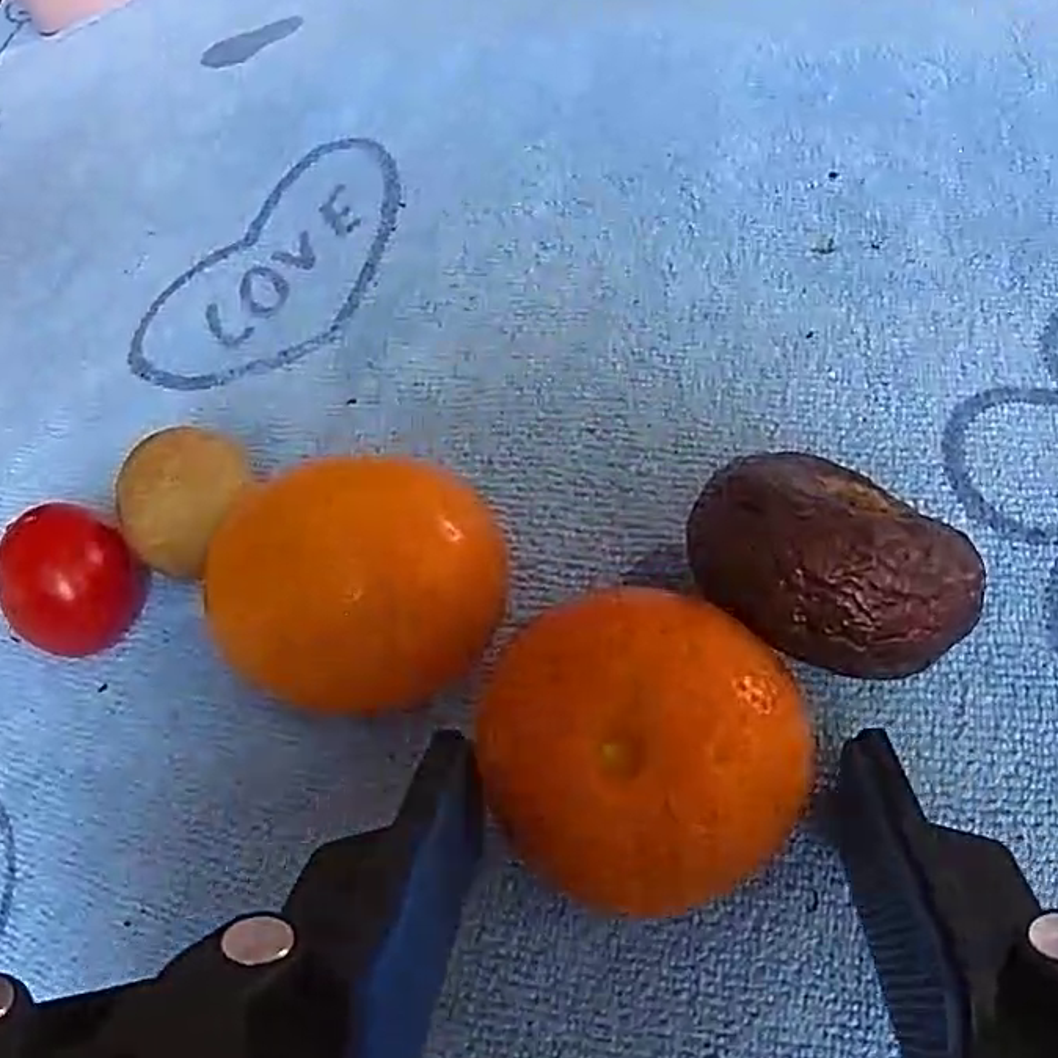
Out of the orange at pixel 641,730 and the tomato at pixel 65,573, which is the smaller object in actual size?
tomato
What camera-frame translation would place the orange at pixel 641,730 exactly where the dark fruit at pixel 850,581 is (left/right, up/down, forward/back)? (Unit: cm) Count right and down and forward as positive.
2.5, -1.5, 1.4
To bring the tomato at pixel 65,573 to the dark fruit at pixel 850,581, is the motion to the right or to the left in the image?
right
